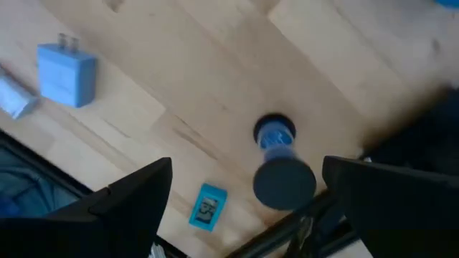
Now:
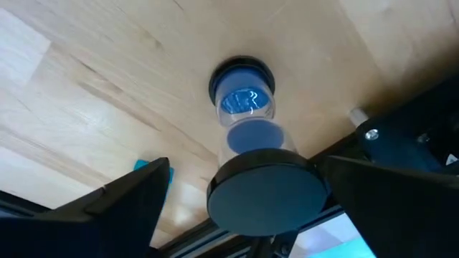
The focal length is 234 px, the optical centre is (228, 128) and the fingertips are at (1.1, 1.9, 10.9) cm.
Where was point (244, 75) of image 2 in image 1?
[275, 124]
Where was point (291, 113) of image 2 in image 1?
[309, 152]
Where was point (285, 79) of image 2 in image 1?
[303, 128]
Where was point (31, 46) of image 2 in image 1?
[154, 110]
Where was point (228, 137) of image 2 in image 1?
[265, 155]
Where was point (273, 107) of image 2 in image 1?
[294, 145]
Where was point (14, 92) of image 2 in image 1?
[139, 137]
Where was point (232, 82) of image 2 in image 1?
[268, 127]
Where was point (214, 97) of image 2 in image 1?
[256, 138]
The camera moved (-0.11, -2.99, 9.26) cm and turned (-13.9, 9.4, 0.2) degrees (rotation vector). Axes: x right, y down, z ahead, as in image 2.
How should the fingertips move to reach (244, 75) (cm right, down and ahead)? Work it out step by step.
Match in image 1: (275, 124)
Lens distortion: small
Corrected for the turn = (275, 124) rotated by (13.9, -9.4, -0.2) degrees = (237, 66)
Parallax in y = 66 - 75 = -9 px, too small to triangulate
Depth by eye ≈ 14.7 cm
Right of the camera = (x - centre x) · depth / focal length = (244 - 228) · 14.7 / 234 = 1.0 cm
Down from the camera = (y - centre y) · depth / focal length = (75 - 128) · 14.7 / 234 = -3.3 cm
From the fingertips = (right, down, depth) - fingertips = (1.0, -3.3, 14.7) - (1.1, 1.9, 10.9) = (-0.1, -5.2, 3.8) cm
Is that point where the fingertips would close? no
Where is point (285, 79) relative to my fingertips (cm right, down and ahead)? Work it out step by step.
Match in image 1: (303, 128)
Lens distortion: small
Corrected for the turn = (303, 128) rotated by (13.9, -9.4, -0.2) degrees = (264, 71)
Parallax in x = 264 - 285 = -21 px
Pixels from centre = 264 - 228 = 36 px
Depth = (focal length · move right - pixels from centre · move ahead) / parallax = (234 · (-0.11) - 36 · 9.26) / (-21) = (-25.74 - 333.36) / (-21) = -359.1 / (-21) = 17.1 cm
Right of the camera = (x - centre x) · depth / focal length = (285 - 228) · 17.1 / 234 = 4.2 cm
Down from the camera = (y - centre y) · depth / focal length = (79 - 128) · 17.1 / 234 = -3.6 cm
From the fingertips = (right, down, depth) - fingertips = (4.2, -3.6, 17.1) - (1.1, 1.9, 10.9) = (3.1, -5.5, 6.2) cm
Is that point where the fingertips would close? no
